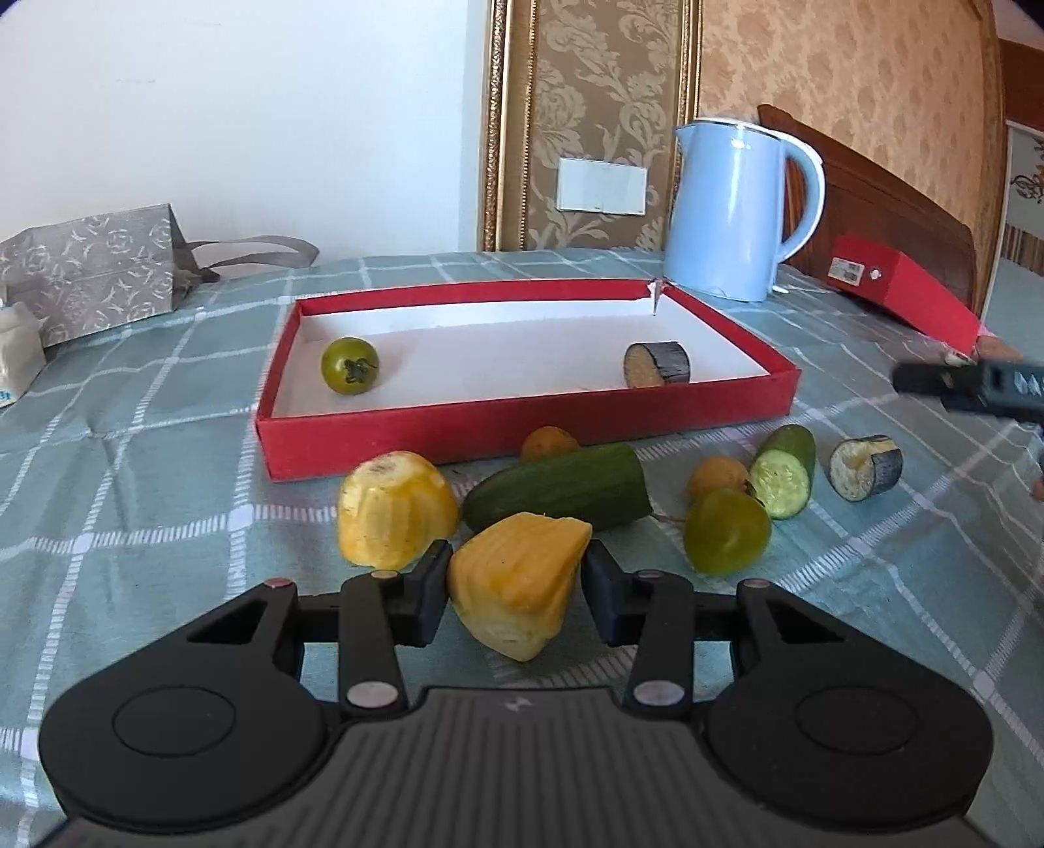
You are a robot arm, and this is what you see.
[request] In this photo, which way should my eyes move to go from the blue kettle to the yellow fruit chunk, right or left?
[reply] Left.
[request] To shift a zoomed-in viewing window from the green tomato located at (350, 366) over to the long cucumber, would the window move right or left?
[reply] Right.
[request] Should someone behind the camera, looking the same way, grab the green tomato located at (350, 366) with their left or right hand if they want to reach across their body?
[reply] Right.
[request] For an observer way out past the yellow fruit chunk and the blue kettle, facing the camera, which would be the background object, the yellow fruit chunk or the blue kettle?
[reply] The yellow fruit chunk.
[request] Does the blue kettle fall inside the left half of the frame?
[reply] No.
[request] If the two objects were actually the same size, which would look smaller in the image, the blue kettle or the yellow fruit chunk?
[reply] The blue kettle.
